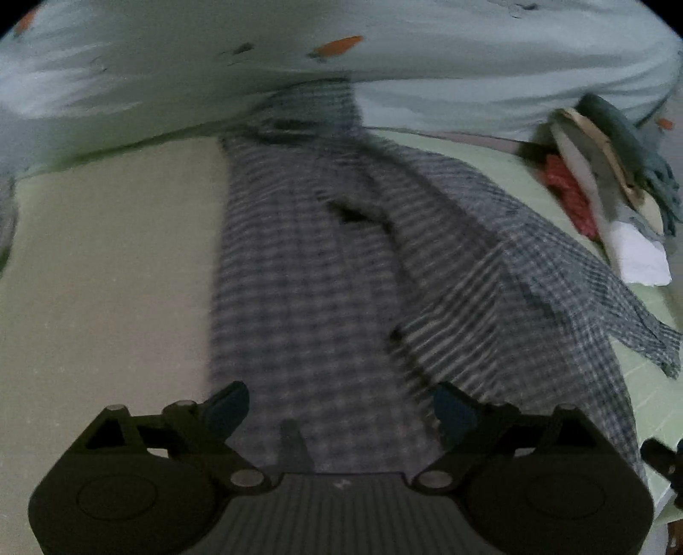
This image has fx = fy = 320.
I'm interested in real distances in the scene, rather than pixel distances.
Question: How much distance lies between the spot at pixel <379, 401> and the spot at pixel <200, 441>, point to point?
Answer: It comes to 14.6 centimeters.

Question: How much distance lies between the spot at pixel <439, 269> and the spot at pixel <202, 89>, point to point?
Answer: It comes to 39.6 centimeters.

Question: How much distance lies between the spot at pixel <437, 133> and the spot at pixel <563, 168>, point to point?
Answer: It comes to 26.7 centimeters.

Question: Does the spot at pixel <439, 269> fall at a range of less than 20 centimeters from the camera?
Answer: Nope.

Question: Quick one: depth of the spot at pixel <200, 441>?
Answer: It's 7.0 centimeters away.

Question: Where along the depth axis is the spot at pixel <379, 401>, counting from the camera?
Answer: Around 19.9 centimeters.

